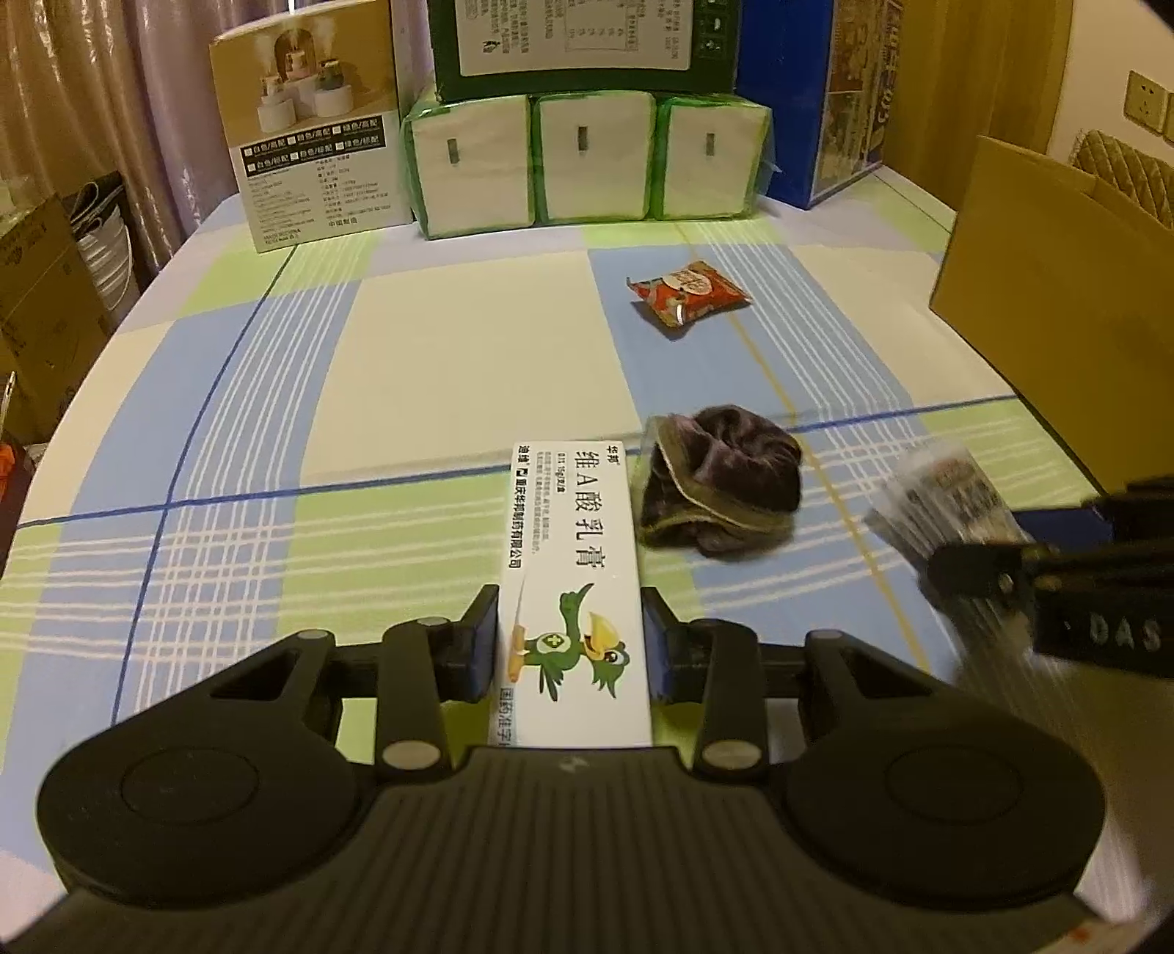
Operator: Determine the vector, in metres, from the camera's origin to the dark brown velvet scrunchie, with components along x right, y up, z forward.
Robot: (0.048, -0.009, 0.169)
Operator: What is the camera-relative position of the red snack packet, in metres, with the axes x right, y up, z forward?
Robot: (0.061, 0.088, 0.270)
